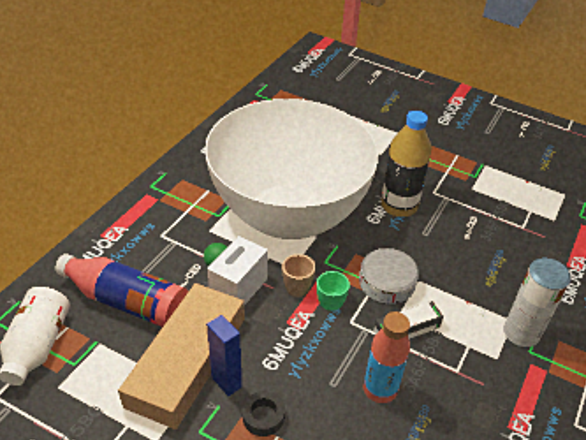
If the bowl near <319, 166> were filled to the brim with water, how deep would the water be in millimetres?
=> about 126 mm
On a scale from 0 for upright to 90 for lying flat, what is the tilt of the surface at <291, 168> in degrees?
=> about 39 deg
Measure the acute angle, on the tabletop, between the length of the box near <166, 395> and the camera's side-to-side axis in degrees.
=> about 66 deg
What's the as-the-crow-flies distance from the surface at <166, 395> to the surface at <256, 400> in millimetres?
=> about 107 mm
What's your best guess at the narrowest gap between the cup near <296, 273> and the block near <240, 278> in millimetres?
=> about 24 mm
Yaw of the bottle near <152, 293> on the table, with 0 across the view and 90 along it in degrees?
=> about 25 deg
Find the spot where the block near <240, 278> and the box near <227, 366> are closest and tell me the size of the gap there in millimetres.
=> about 95 mm
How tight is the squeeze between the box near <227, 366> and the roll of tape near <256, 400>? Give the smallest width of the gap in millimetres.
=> about 25 mm
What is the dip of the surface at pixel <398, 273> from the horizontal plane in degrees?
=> about 0 deg
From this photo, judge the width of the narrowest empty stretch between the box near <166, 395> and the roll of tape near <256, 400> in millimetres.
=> about 63 mm
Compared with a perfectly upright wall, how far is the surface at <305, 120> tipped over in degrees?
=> about 14 deg
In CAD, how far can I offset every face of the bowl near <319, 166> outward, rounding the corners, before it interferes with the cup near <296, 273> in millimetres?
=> about 31 mm
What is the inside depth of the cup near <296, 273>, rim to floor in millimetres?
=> about 43 mm
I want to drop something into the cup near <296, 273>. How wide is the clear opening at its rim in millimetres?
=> about 41 mm
